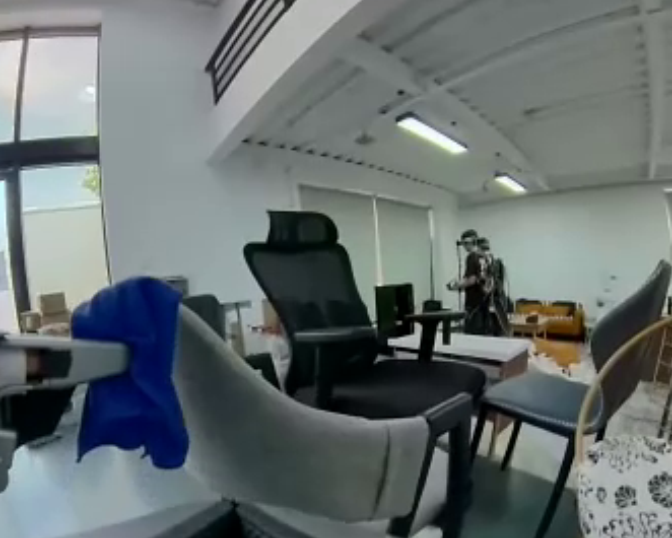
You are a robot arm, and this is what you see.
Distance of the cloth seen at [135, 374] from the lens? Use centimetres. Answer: roughly 18.8 cm
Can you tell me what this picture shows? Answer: It shows a bright white room with several chairs, a blue cloth in the foreground by a grey chair back, and a person standing in the background.
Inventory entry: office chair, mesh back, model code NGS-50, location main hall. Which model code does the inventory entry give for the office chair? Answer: The model code given for the office chair is NGS-50.
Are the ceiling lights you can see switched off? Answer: No, they're on.
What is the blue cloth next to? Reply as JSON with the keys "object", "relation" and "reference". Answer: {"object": "blue cloth", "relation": "next to", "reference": "grey chair back"}
